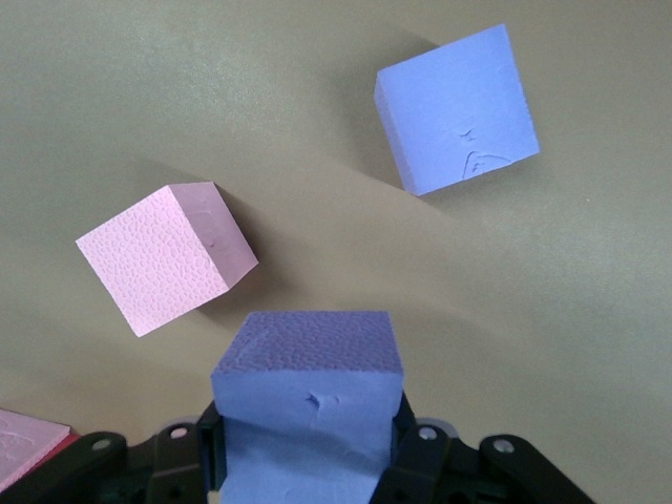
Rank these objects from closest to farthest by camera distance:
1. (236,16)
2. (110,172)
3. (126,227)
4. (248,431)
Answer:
(248,431) < (126,227) < (236,16) < (110,172)

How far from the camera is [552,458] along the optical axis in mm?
285

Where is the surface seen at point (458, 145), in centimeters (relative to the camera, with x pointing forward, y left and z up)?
(19.0, -5.6, 5.2)

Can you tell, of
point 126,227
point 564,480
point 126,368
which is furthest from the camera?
point 126,368

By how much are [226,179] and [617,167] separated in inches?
9.51

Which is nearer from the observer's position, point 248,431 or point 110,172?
point 248,431

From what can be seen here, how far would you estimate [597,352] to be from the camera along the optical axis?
268 millimetres

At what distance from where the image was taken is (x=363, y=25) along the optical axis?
0.237m

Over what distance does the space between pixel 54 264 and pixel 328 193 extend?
7.73 inches

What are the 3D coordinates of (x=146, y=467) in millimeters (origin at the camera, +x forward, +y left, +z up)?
(106, 51, -56)

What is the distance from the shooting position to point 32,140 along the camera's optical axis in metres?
0.263

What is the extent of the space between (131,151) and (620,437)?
0.380m

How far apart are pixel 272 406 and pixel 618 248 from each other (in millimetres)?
241

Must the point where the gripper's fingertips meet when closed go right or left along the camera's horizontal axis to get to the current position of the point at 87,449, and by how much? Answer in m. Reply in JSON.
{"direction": "left", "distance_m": 0.055}

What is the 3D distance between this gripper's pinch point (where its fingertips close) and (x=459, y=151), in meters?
0.132

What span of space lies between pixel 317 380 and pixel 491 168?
5.15 inches

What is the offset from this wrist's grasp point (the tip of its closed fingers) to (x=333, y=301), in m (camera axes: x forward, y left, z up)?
(0.107, -0.006, 0.032)

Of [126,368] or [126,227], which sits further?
[126,368]

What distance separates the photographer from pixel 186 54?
0.246 m

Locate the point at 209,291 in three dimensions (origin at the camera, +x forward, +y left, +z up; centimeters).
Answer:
(20.9, 6.7, -1.8)

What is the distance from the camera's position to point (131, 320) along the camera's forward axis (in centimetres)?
21.5

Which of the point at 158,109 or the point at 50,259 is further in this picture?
the point at 50,259

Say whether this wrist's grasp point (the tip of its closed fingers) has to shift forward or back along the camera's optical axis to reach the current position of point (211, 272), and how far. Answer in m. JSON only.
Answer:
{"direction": "forward", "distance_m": 0.043}

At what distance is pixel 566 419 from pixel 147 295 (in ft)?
0.922

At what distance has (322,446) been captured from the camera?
0.413 feet

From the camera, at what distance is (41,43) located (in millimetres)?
251

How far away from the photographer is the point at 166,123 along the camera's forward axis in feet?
0.837
